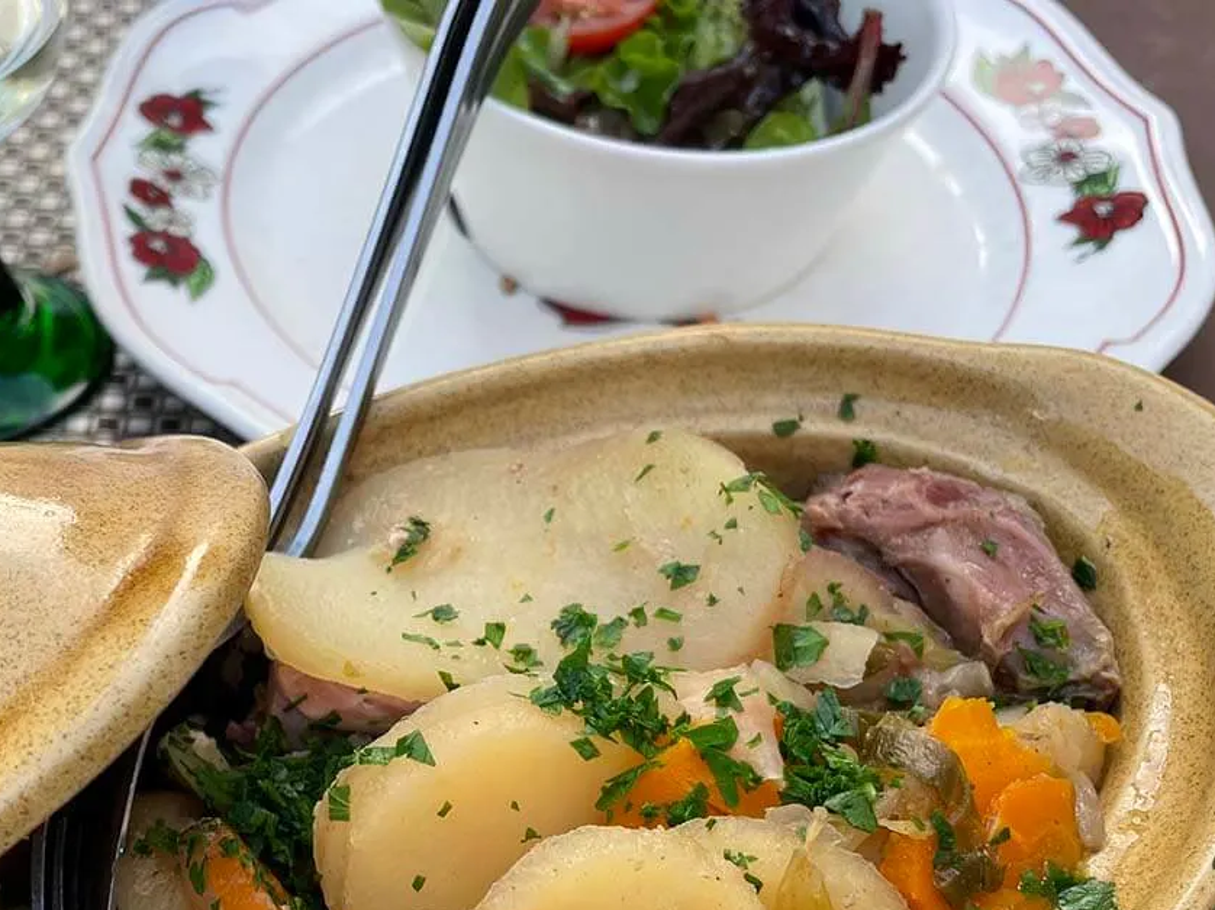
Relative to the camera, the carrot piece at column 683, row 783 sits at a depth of 33 centimetres.
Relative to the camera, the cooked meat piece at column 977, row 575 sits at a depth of 37 centimetres.
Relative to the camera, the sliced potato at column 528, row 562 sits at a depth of 37 centimetres.
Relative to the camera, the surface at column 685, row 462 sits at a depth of 38 centimetres.
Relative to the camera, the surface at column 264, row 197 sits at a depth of 56 centimetres.
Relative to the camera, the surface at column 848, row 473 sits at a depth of 40 centimetres.
